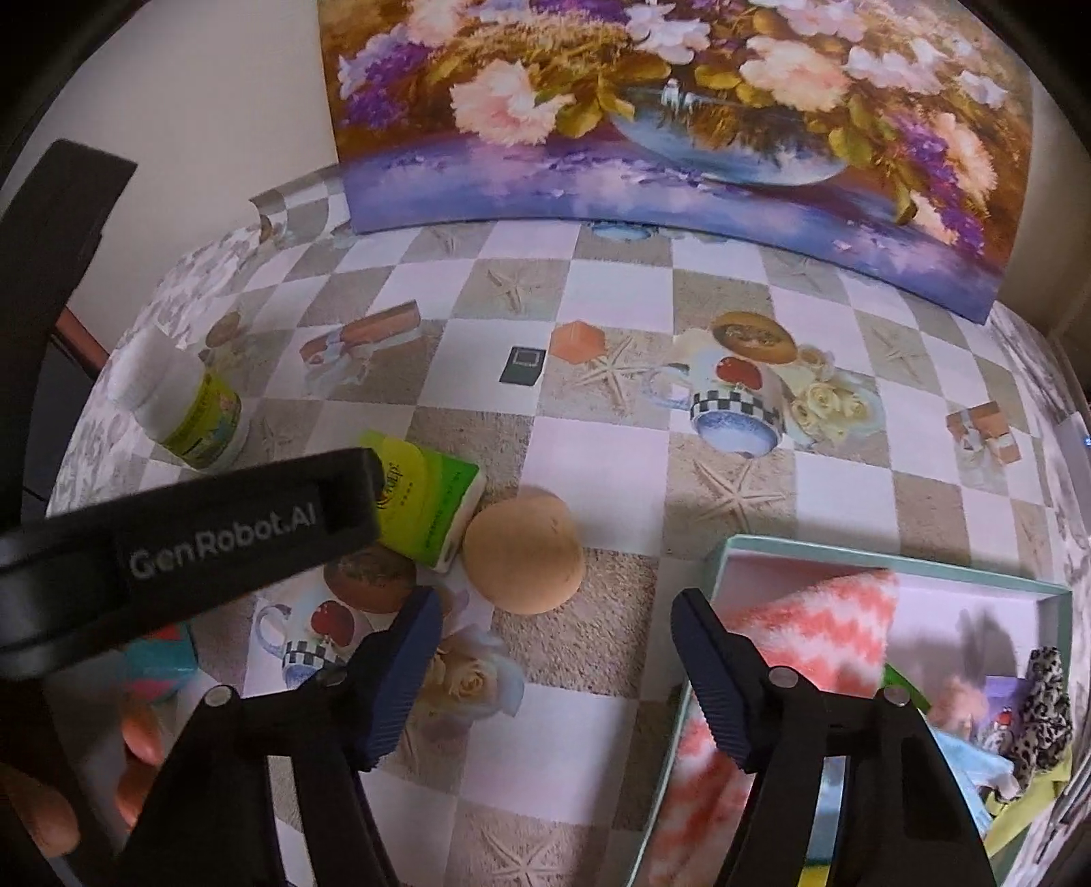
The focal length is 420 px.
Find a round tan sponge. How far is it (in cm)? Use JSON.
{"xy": [522, 560], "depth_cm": 16.3}
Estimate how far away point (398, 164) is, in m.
0.246
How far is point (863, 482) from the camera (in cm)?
17.4
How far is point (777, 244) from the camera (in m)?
0.243
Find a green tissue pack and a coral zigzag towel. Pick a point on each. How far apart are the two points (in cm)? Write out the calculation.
Green tissue pack: at (430, 505), depth ~ 16.7 cm
Coral zigzag towel: at (805, 621), depth ~ 11.6 cm
Offset across the image ~ 14.0 cm
Depth offset = 16.7 - 11.6 = 5.1 cm
Distance = sqrt(offset across the image**2 + depth offset**2) = sqrt(14.0**2 + 5.1**2) = 14.9 cm
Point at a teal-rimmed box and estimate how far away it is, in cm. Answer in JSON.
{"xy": [887, 560], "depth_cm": 13.4}
